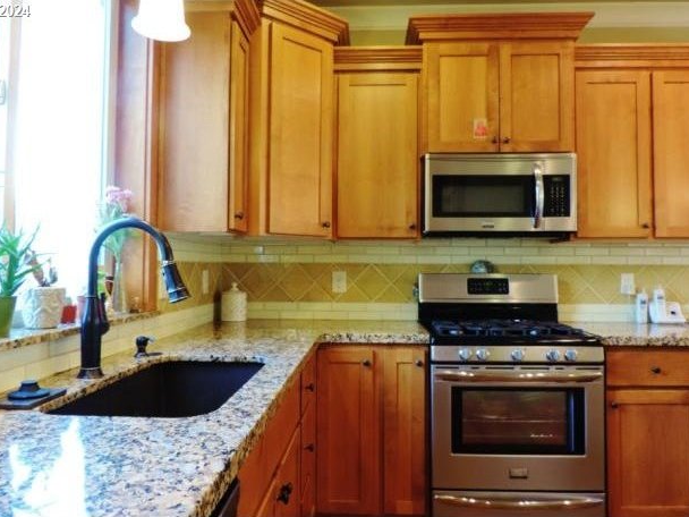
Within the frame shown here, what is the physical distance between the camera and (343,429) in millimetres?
2168

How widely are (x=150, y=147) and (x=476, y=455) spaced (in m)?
1.90

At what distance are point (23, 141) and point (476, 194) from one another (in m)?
1.91

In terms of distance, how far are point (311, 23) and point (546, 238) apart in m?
1.67

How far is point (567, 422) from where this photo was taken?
2.11 meters

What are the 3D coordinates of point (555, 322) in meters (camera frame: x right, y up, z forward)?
(1.15, -0.35, 2.59)

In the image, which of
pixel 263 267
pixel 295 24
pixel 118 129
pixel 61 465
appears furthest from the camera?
pixel 263 267

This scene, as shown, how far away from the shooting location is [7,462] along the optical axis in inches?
29.0

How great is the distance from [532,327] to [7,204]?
85.7 inches

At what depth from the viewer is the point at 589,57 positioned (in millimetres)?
2454

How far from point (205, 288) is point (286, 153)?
850mm

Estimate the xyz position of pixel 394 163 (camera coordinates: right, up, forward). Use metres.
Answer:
(0.26, 0.49, 2.46)

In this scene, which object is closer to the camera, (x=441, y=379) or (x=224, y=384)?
(x=224, y=384)

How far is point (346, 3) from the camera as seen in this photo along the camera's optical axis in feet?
9.15

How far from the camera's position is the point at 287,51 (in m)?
2.24

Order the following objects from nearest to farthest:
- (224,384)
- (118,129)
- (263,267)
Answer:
(224,384) < (118,129) < (263,267)

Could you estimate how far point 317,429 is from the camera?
2147 mm

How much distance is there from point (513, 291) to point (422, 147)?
3.12 feet

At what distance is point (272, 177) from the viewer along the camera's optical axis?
7.24 ft

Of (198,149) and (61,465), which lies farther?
(198,149)

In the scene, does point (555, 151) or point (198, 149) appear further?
point (555, 151)

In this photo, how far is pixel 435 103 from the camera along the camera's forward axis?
241 cm

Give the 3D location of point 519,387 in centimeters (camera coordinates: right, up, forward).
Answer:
(77, -56, 208)
